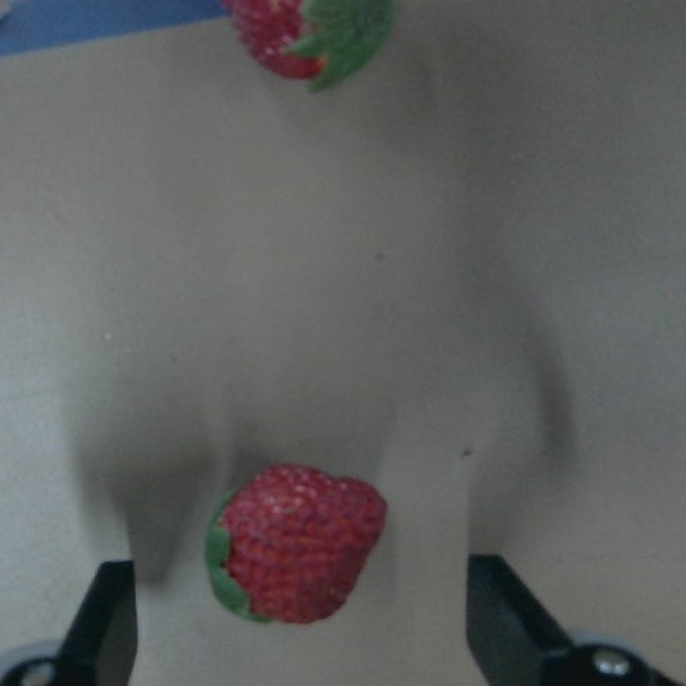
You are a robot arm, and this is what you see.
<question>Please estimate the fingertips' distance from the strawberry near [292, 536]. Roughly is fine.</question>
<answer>Looks like 4 cm.</answer>
